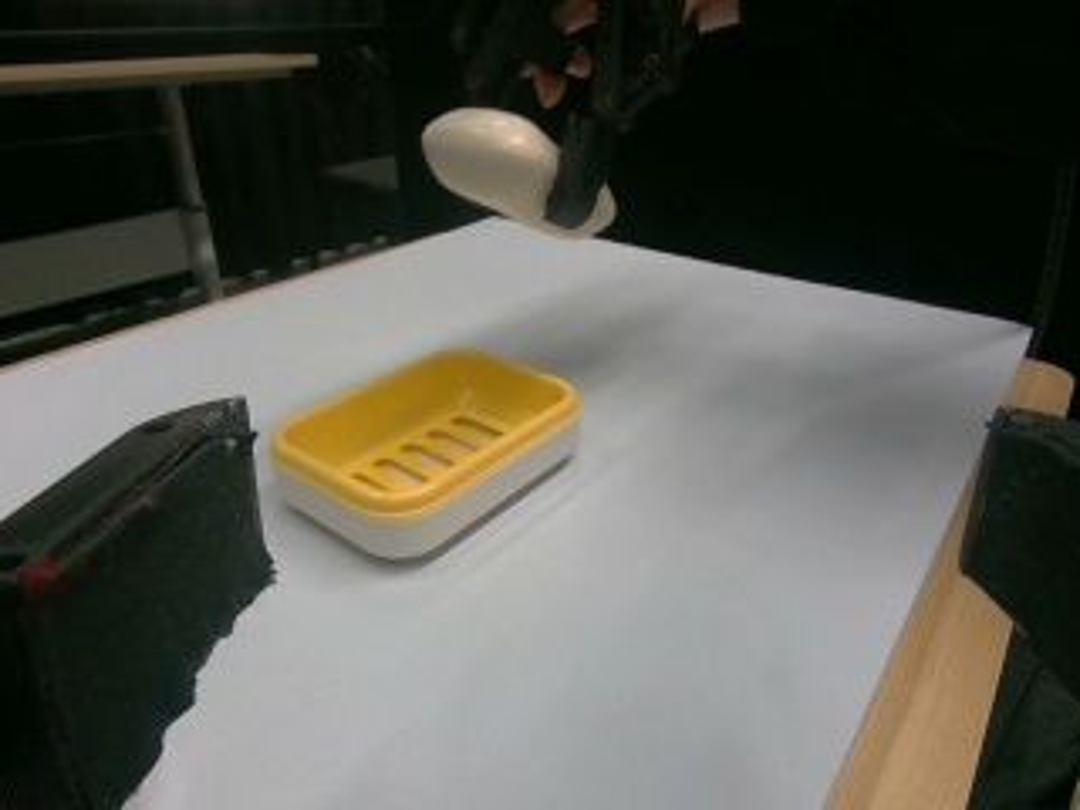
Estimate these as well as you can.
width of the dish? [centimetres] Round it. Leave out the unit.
14
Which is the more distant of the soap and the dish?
dish
